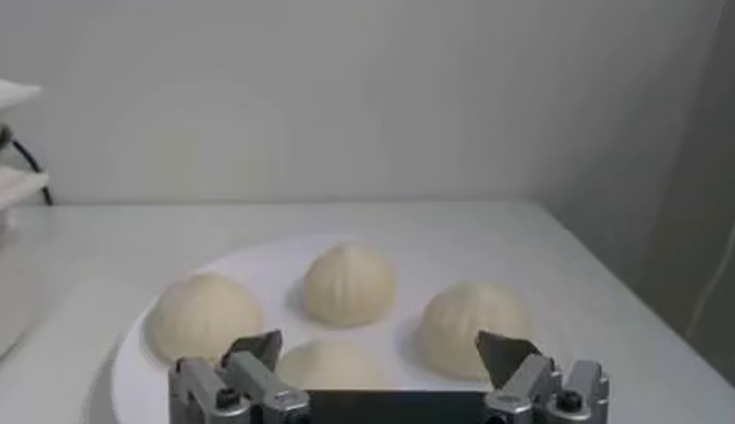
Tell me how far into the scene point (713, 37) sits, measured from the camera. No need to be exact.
Approx. 22 inches.
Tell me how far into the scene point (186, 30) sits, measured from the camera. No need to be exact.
Approx. 21 inches.
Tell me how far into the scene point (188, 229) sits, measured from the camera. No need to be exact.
Approx. 23 inches.
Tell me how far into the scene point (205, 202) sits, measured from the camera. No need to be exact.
Approx. 25 inches.
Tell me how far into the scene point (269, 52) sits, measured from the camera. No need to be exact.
Approx. 22 inches.
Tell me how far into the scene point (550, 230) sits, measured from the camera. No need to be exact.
Approx. 25 inches.
